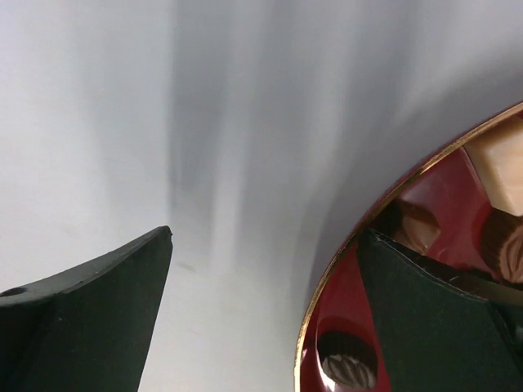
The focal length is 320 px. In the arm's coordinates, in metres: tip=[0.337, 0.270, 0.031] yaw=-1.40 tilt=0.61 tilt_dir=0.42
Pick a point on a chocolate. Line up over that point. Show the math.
Chocolate: at (502, 238)
Spot straight below the gripper: (267, 223)
Offset right in the picture ≈ 0.101 m
Offset up in the picture ≈ 0.005 m (measured parallel to the ground, though from here the point appears below the landing spot)
Picture right, in the arm's axes = (cos(yaw), sin(yaw)) = (cos(-1.40), sin(-1.40)) = (0.170, -0.985)
Picture up, in the arm's axes = (-sin(yaw), cos(yaw)) = (0.985, 0.170)
Move = offset right × picture right + offset up × picture up = 0.101 × (0.170, -0.985) + 0.005 × (0.985, 0.170) = (0.022, -0.099) m
New position = tip + move = (0.337, 0.270) + (0.022, -0.099) = (0.359, 0.171) m
Distance to move = √(0.022² + (-0.099)²) = 0.101 m
Lined up before moving (within 0.02 m)? 0.101 ≥ 0.02, so no
